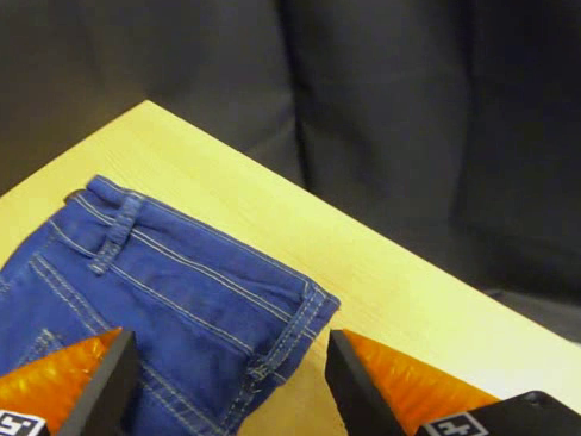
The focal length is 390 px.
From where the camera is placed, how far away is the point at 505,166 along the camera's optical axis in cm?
52.2

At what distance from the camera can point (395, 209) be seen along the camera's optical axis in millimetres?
677

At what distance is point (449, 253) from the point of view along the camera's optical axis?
0.704m

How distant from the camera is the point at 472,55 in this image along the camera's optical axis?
1.402 feet

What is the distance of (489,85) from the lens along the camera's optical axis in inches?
17.55

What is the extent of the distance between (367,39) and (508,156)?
0.942ft

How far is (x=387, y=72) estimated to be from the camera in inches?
19.56

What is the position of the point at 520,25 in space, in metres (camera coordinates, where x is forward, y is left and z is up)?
(0.350, -0.299, 0.247)

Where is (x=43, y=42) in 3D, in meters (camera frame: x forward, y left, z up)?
(0.278, 0.237, 0.194)

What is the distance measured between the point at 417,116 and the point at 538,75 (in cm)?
20.5

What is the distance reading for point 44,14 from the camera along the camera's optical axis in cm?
25.9

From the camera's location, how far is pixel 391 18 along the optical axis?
435mm

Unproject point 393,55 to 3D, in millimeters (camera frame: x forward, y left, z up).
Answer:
(475, -153, 249)

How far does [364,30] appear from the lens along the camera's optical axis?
1.509 ft
